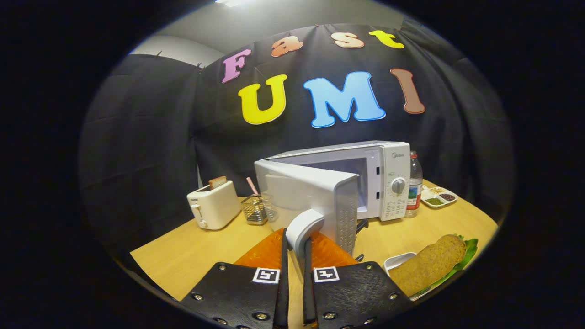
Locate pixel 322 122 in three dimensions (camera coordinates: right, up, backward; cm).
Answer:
(11.6, 24.9, -63.6)

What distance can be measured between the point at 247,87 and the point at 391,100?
776 millimetres

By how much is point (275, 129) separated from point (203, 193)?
475mm

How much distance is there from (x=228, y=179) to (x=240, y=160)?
169 millimetres

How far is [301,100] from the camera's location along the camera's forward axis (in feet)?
2.108

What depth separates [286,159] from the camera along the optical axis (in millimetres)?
398

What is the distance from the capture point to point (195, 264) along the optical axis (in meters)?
0.240

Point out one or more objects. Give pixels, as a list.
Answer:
- microwave (347, 183)

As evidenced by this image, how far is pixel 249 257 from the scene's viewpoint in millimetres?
84

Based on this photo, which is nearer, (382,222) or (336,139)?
(382,222)

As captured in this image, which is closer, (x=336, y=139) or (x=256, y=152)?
(x=336, y=139)

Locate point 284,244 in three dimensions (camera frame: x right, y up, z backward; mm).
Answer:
(-9, -67, -106)

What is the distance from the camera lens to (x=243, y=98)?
2.393 ft

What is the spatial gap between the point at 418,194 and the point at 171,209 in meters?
1.181

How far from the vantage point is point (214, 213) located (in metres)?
0.436

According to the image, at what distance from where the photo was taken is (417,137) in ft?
1.700

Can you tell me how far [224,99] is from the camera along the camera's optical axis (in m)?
0.774

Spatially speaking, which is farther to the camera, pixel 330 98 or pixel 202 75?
pixel 202 75
